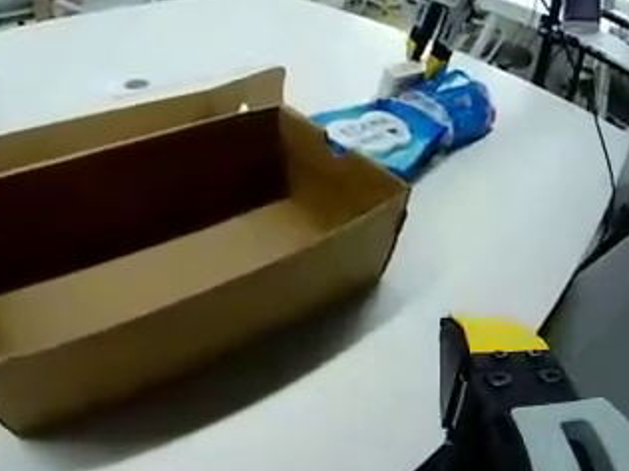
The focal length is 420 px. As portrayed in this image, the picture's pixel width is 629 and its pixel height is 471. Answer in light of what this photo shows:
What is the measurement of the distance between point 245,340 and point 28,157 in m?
0.303

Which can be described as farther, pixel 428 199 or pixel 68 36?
pixel 68 36

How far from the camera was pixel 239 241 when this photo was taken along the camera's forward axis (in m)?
0.353

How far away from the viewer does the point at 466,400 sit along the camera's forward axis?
3.59 inches

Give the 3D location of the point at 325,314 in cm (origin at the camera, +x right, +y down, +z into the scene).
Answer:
(1.0, 5.9, 30.8)

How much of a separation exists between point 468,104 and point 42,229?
509 mm

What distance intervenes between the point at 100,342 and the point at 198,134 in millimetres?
197

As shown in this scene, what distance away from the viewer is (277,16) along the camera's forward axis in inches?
37.08

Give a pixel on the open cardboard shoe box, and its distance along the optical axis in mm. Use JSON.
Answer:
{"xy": [160, 255], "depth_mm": 325}

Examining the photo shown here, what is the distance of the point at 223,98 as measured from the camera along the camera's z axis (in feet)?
1.469

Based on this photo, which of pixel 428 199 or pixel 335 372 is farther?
pixel 428 199

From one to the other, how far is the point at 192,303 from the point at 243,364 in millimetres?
91

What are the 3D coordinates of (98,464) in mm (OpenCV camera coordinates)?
(-112, 143, 198)

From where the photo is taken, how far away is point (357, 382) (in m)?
0.272

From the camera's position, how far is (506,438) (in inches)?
2.79

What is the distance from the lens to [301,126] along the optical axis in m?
0.346

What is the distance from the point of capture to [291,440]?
23.6 centimetres

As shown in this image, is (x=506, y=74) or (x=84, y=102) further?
(x=506, y=74)
